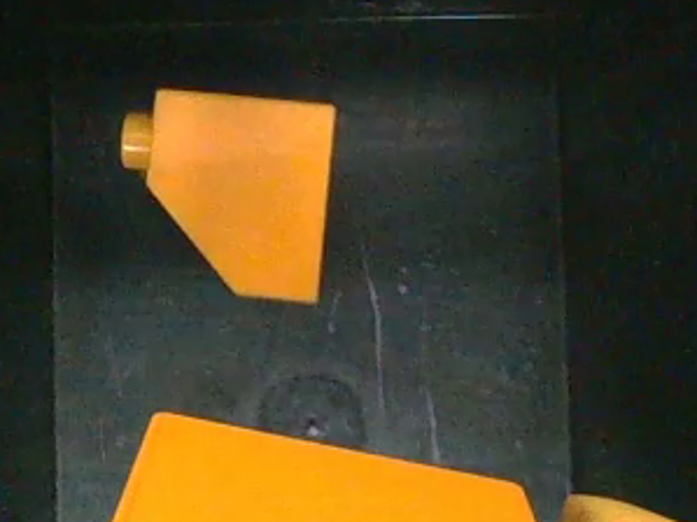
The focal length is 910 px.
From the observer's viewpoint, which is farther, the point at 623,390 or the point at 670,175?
the point at 623,390

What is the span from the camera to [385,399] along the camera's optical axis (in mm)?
173

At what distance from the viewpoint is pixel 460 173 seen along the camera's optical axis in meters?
0.17

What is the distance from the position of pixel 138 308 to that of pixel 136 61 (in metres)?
0.05

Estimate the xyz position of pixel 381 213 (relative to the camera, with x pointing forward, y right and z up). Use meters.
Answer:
(0.174, 0.006, 0.009)

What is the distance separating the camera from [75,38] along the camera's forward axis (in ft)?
0.55

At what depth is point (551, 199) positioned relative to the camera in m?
0.17

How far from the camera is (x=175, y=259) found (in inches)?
6.78

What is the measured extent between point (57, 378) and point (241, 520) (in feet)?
0.35

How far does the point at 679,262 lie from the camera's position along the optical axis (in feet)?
0.40

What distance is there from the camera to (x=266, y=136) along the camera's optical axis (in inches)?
5.62

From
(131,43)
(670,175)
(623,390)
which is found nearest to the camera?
(670,175)

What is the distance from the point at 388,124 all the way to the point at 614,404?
0.07 metres

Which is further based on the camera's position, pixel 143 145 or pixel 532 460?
pixel 532 460

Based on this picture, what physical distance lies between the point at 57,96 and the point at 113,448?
0.07 m

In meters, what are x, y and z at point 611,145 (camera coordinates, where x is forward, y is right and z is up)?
(0.146, 0.042, 0.018)

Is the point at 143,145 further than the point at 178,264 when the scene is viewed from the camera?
No

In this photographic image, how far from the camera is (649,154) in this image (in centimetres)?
13.1

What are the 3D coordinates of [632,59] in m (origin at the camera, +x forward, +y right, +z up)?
(0.135, 0.042, 0.030)

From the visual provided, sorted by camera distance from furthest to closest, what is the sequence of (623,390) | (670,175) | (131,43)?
(131,43) → (623,390) → (670,175)

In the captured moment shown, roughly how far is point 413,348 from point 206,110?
0.202 ft

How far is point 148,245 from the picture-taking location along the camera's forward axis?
0.564ft

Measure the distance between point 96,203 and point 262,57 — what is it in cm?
4.2
